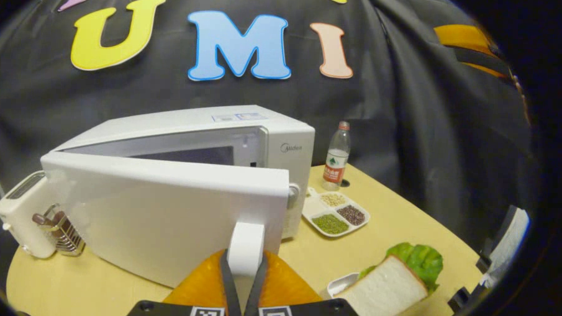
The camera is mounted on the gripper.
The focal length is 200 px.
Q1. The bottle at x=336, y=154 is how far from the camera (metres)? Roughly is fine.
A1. I'd estimate 0.57 metres.

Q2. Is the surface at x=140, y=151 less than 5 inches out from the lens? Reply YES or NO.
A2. NO.

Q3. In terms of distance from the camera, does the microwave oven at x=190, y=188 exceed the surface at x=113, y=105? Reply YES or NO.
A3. NO.

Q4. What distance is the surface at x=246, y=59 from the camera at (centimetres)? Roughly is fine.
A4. 58 centimetres, roughly.

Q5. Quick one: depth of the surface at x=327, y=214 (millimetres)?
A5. 489 millimetres or so.

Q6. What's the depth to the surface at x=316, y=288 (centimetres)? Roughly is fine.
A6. Estimated at 28 centimetres.

